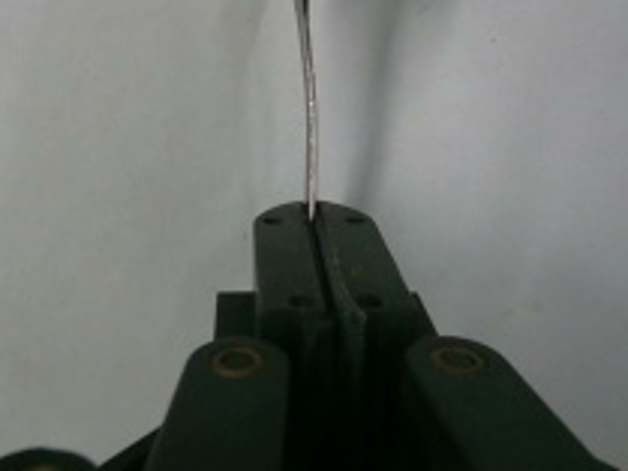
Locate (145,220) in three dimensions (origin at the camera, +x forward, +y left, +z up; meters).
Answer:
(0.126, 0.033, 0.003)

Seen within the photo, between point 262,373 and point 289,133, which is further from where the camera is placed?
point 289,133

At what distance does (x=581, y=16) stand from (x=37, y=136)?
0.341 ft

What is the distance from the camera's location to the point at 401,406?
0.074 metres

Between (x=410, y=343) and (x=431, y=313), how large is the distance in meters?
0.040

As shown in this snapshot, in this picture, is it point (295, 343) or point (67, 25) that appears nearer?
point (295, 343)

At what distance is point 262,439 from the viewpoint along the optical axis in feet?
0.196

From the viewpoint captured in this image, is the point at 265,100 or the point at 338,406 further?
the point at 265,100

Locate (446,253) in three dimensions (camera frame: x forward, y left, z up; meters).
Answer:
(0.117, -0.023, -0.003)

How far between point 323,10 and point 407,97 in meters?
0.022

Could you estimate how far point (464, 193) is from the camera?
0.116m

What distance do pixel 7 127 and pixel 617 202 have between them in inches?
4.58

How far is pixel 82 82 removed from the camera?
0.413 ft

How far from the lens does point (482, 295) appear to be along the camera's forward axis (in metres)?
0.116

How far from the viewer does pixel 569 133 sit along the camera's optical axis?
0.112 m

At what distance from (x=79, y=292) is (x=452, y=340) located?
8.3 cm

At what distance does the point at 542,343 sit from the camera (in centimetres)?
11.5

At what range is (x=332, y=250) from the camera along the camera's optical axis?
3.48 inches

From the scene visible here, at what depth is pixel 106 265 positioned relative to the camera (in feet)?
0.420

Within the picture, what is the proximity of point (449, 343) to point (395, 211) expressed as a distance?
0.147ft

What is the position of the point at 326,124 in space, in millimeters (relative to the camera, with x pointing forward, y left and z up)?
(119, -2, 20)
